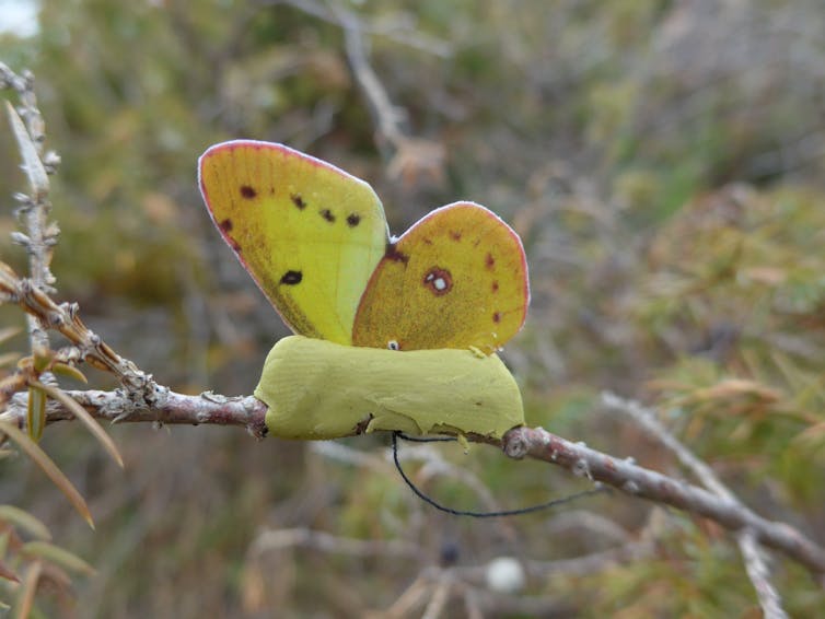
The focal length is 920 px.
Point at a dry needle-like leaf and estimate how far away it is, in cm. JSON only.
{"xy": [83, 419], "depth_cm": 8.5}
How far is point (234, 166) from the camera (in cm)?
9.5
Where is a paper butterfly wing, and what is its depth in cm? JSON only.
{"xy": [295, 230], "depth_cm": 10.1}
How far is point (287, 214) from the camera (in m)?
0.099
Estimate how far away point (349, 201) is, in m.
0.101
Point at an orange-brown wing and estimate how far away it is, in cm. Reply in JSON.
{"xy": [446, 285], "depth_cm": 10.5}
